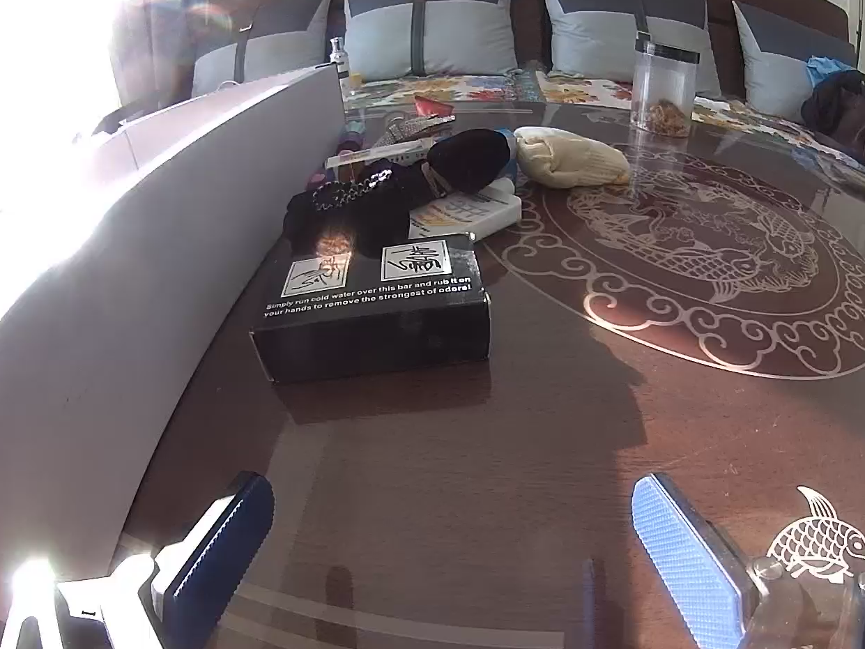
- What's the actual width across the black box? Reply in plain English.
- roughly 5.4 cm
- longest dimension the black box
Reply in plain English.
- 9.7 cm end to end.
